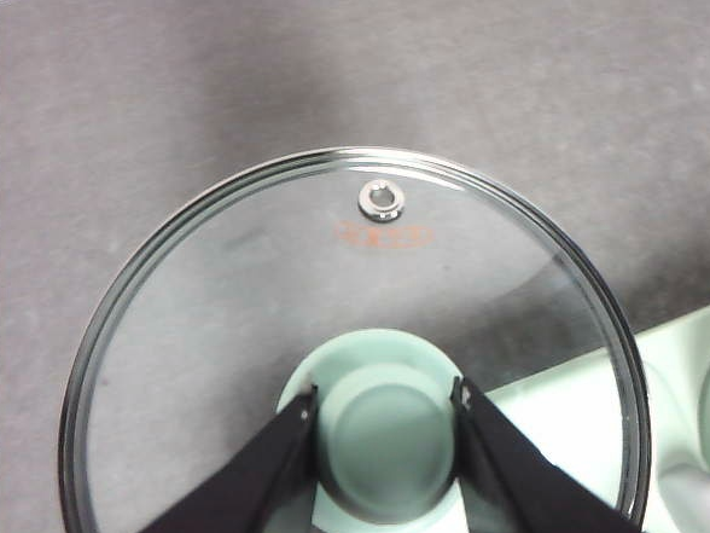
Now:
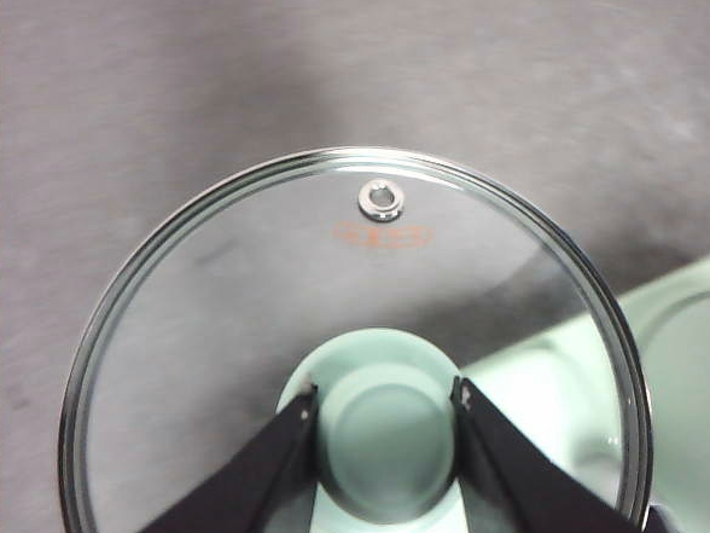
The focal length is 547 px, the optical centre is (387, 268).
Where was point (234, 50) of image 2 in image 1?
[312, 49]
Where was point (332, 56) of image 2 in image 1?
[407, 59]
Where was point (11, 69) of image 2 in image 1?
[95, 58]
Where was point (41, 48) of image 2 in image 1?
[125, 40]
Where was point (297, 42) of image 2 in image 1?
[373, 44]
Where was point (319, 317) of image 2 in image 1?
[389, 315]
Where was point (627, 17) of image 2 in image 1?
[699, 32]
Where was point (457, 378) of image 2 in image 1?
on the gripper
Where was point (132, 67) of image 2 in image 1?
[212, 62]
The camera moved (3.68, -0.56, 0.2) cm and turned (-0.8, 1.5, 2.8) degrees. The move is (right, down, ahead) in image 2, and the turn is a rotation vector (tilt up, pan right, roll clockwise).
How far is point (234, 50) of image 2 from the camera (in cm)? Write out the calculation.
In image 1: (312, 49)
Lens distortion: small
With the camera's turn undone = (312, 49) rotated by (0.8, -1.5, -2.8) degrees = (286, 43)
Shift in x = 286 - 234 = 52 px
Pixels from centre = 286 - 387 = -101 px
Depth = (focal length * move right - pixels from centre * move ahead) / shift = (547 * 3.68 - (-101) * 0.2) / 52 = (2012.96 - (-20.2)) / 52 = 2033.16 / 52 = 39.1 cm
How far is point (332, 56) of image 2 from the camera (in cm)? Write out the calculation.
In image 1: (407, 59)
Lens distortion: small
With the camera's turn undone = (407, 59) rotated by (0.8, -1.5, -2.8) degrees = (382, 50)
Shift in x = 382 - 332 = 50 px
Pixels from centre = 382 - 387 = -5 px
Depth = (focal length * move right - pixels from centre * move ahead) / shift = (547 * 3.68 - (-5) * 0.2) / 50 = (2012.96 - (-1)) / 50 = 2013.96 / 50 = 40.3 cm
